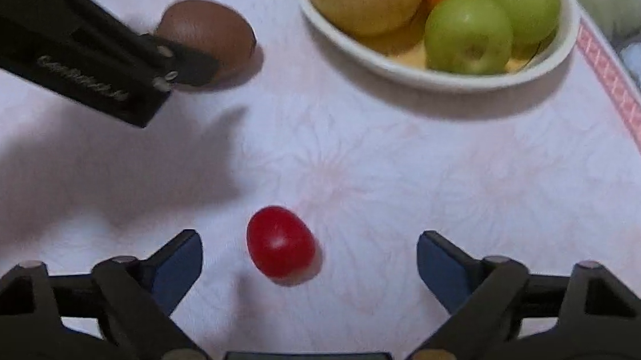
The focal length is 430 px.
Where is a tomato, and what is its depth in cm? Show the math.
Pixel: (280, 242)
Opposite edges: (262, 209), (294, 273)
Span in pixels = √((294 − 262)² + (273 − 209)²) = 72 px
Actual span ≈ 3.3 cm
Depth = focal length × actual span / span in pixels = 430 × 3.3 / 72 = 19.7 cm
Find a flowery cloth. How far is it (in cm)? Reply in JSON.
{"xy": [388, 174], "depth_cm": 22.4}
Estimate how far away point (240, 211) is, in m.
0.217
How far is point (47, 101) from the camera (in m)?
0.262
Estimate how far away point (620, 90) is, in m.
0.236
